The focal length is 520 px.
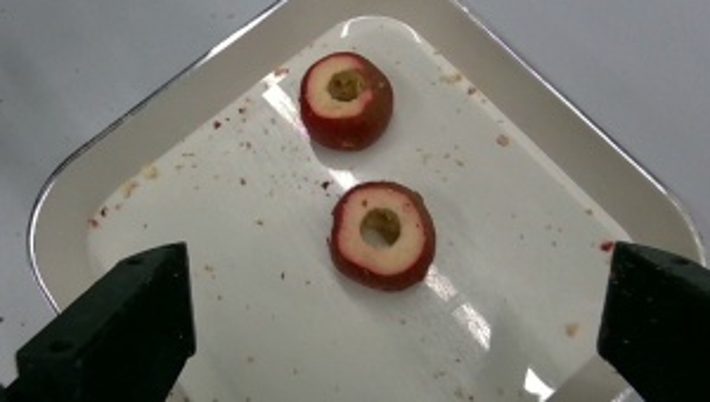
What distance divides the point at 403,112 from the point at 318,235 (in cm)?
4.9

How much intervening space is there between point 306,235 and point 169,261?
75 mm

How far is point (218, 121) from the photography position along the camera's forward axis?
0.572ft

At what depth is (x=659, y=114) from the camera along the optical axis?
0.542 ft

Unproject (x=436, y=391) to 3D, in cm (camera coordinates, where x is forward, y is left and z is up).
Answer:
(14.1, -2.3, -5.3)

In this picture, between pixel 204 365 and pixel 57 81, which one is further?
pixel 57 81

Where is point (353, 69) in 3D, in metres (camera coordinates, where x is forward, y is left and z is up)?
(0.155, 0.000, 0.039)

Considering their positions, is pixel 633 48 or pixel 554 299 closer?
pixel 554 299

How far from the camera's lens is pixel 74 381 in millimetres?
59

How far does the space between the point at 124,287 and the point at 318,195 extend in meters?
0.091

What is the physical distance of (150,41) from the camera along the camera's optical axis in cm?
19.1

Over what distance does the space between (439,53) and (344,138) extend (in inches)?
1.92

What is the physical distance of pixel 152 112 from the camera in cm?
16.2

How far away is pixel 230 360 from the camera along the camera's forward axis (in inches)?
5.84

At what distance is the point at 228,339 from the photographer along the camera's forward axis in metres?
0.150

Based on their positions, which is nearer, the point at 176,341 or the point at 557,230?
the point at 176,341

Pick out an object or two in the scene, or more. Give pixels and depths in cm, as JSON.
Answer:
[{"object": "tray", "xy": [323, 362], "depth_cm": 14.6}]

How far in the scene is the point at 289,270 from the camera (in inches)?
6.12
